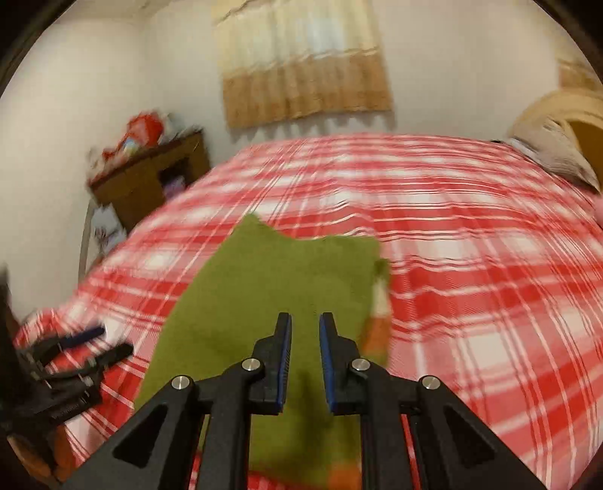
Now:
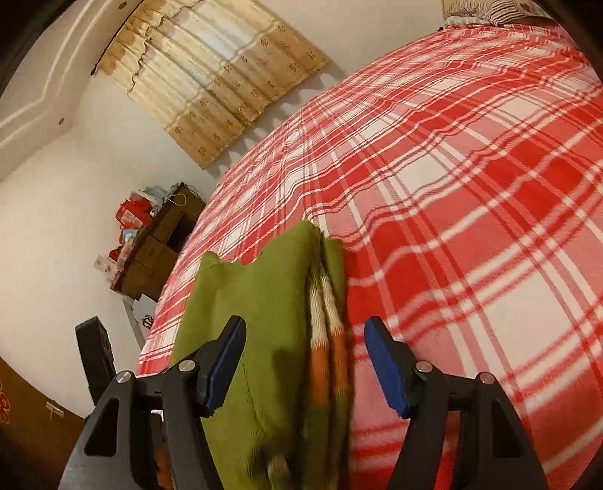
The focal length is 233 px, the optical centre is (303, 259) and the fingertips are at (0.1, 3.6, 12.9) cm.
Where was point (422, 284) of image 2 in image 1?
[436, 311]
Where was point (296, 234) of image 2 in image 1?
[373, 244]
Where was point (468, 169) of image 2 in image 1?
[477, 263]
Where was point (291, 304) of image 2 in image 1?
[357, 291]
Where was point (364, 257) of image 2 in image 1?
[400, 280]
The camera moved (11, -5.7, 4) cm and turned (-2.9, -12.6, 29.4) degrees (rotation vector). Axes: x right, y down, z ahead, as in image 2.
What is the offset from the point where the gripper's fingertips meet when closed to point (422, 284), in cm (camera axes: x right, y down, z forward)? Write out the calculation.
Match in image 1: (436, 311)
Lens distortion: too large to triangulate
Depth by eye: about 13.4 cm
Right of the camera: about 7.6 cm
Down from the camera: about 1.6 cm
Offset = (right, down, depth) - fingertips = (7.6, 1.6, 13.4) - (0.1, 3.6, 12.9) = (7.5, -2.0, 0.5) cm
If I closed now, would that point be between the fingertips? no
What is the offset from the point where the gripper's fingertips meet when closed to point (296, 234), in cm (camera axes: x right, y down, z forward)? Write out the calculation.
Match in image 1: (373, 244)
Lens distortion: small
With the camera's turn undone = (373, 244) rotated by (2.9, 12.6, -29.4) degrees = (410, 181)
Disparity in x = 410 - 296 = 114 px
Pixels from centre = 410 - 303 = 107 px
Depth = (focal length * move right - pixels from centre * move ahead) / disparity = (233 * 11 - 107 * 4) / 114 = (2563 - 428) / 114 = 2135 / 114 = 18.7 cm
Right of the camera = (x - centre x) * depth / focal length = (296 - 303) * 18.7 / 233 = -0.6 cm
Down from the camera = (y - centre y) * depth / focal length = (234 - 259) * 18.7 / 233 = -2.0 cm
Offset = (right, down, depth) - fingertips = (-0.6, -2.0, 18.7) - (0.1, 3.6, 12.9) = (-0.7, -5.6, 5.8) cm
If I closed now, would that point be between the fingertips? no
